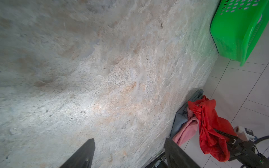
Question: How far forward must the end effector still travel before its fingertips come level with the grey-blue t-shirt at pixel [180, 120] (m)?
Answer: 0.218 metres.

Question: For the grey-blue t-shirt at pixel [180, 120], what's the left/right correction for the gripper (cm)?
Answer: Right by 20.3 centimetres.

